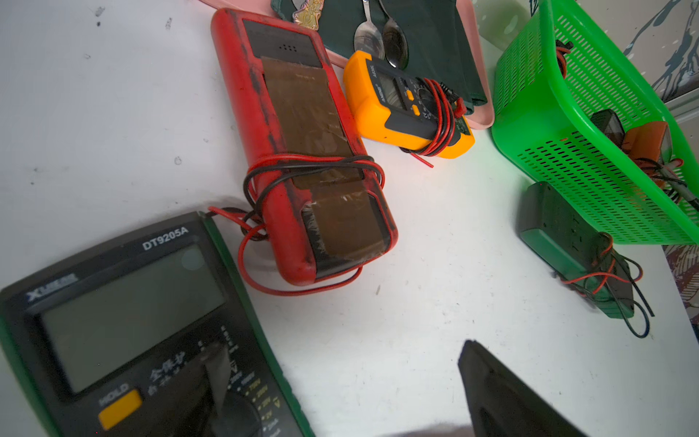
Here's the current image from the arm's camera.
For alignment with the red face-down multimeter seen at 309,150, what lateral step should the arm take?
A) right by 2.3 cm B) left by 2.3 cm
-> B)
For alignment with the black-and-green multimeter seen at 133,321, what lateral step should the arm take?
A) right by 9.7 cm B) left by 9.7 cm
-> B)
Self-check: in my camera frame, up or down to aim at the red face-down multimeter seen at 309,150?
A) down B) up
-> B)
